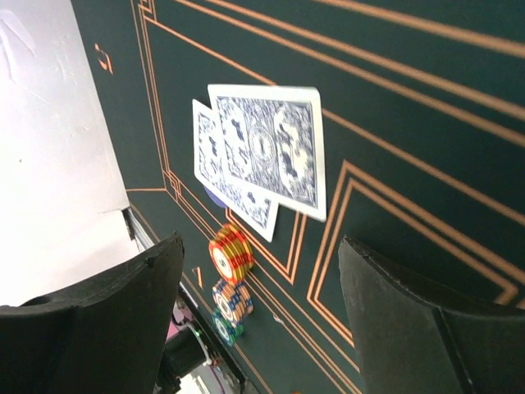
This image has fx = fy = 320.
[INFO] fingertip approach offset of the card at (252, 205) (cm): 5
